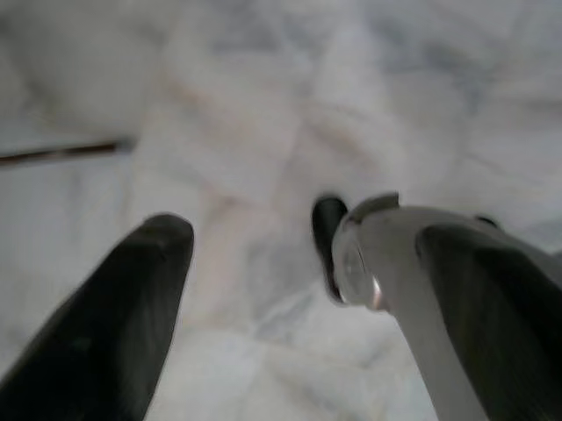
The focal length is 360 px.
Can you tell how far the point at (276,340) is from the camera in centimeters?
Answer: approximately 66cm
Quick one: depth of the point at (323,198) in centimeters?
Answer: approximately 63cm
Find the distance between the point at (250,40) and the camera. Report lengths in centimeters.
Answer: approximately 61cm
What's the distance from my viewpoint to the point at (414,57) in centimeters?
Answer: approximately 62cm
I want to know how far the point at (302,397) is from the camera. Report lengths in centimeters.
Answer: approximately 67cm
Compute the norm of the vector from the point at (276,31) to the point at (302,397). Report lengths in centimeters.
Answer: approximately 66cm
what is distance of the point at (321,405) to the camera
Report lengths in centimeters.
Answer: approximately 67cm
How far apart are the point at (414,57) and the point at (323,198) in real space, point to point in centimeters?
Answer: approximately 29cm
